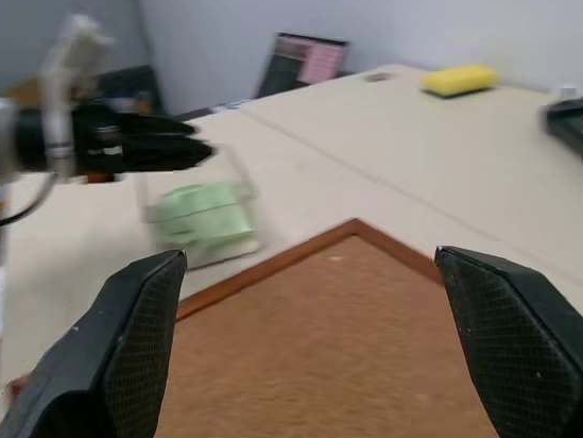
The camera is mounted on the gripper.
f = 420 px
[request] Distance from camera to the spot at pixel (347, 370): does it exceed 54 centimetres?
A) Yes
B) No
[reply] B) No
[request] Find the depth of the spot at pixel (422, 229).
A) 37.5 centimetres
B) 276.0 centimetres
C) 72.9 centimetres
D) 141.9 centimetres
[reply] A) 37.5 centimetres
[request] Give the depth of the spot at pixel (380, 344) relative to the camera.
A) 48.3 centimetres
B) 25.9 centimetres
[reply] B) 25.9 centimetres
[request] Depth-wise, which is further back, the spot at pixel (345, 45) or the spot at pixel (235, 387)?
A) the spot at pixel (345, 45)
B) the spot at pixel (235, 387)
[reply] A) the spot at pixel (345, 45)
